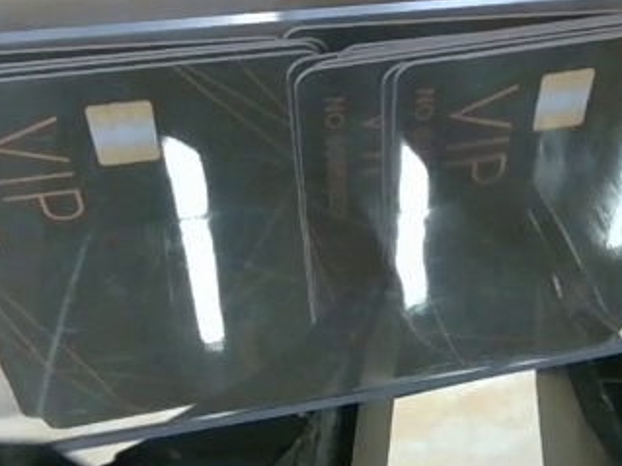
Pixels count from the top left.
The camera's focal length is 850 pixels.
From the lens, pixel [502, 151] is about 11.5 centimetres away.
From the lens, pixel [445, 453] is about 22.9 centimetres away.
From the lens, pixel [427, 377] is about 9.5 centimetres away.
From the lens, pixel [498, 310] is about 10.0 centimetres away.
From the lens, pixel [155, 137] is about 11.8 centimetres away.
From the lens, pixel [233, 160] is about 11.8 centimetres away.
